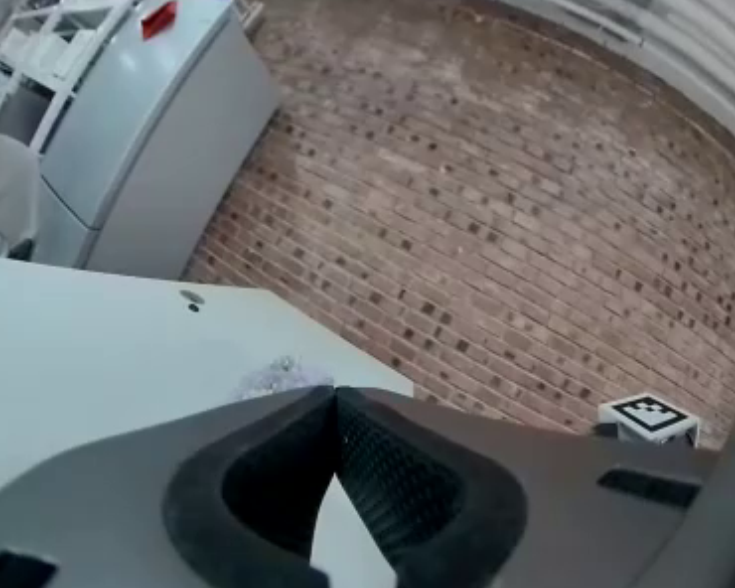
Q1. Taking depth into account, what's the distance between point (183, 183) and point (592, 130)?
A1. 68.5 inches

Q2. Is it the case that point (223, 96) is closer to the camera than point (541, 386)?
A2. yes

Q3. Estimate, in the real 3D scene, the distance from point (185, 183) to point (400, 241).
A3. 33.9 inches

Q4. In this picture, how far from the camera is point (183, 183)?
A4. 36.6 inches

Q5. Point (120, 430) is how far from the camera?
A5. 8.9 inches

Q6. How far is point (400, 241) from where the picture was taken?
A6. 46.1 inches

